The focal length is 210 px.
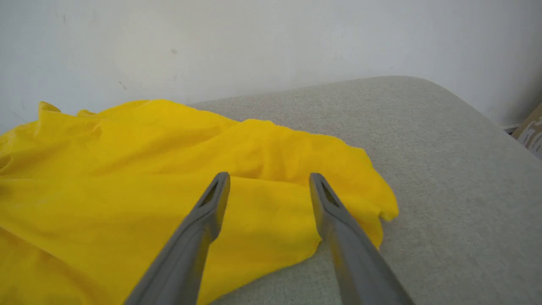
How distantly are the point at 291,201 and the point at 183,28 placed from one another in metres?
0.35

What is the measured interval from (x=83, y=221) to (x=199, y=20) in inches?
12.86

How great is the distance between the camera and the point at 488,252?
13.4 centimetres

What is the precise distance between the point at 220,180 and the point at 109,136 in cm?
21.7

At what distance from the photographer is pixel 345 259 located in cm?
6.5

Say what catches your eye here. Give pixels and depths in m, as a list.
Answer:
- grey cloth-covered table (444,177): 0.178 m
- plain white wall (271,42): 0.374 m

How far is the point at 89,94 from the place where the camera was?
1.358ft

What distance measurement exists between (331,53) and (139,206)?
0.40 m

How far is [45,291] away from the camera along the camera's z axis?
133mm

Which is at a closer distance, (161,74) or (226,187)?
(226,187)

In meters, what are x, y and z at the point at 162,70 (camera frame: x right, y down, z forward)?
(-0.199, -0.154, 0.393)

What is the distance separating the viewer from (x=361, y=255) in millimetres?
64

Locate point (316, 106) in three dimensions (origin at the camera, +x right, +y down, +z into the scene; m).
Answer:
(0.062, -0.059, 0.275)

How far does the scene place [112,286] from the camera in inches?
5.25

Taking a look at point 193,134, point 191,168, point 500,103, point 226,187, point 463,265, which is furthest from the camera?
point 500,103

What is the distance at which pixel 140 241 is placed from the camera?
0.15 m

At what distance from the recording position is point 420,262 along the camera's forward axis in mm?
132

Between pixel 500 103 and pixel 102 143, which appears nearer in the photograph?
pixel 102 143
